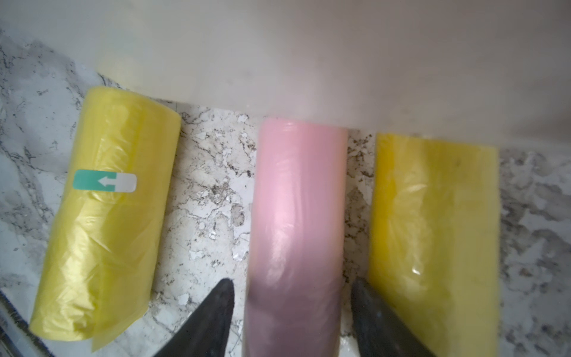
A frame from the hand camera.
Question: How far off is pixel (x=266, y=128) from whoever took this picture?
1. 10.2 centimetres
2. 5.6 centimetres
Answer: 1

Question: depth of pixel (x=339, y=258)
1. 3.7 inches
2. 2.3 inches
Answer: 1

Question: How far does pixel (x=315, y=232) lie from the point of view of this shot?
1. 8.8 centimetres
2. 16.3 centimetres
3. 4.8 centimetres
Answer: 1

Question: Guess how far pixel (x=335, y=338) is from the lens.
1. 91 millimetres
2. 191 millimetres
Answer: 1

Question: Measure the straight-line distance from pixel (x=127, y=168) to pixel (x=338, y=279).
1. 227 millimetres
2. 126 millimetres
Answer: 2

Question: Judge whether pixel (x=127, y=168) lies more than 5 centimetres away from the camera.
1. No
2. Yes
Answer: 2

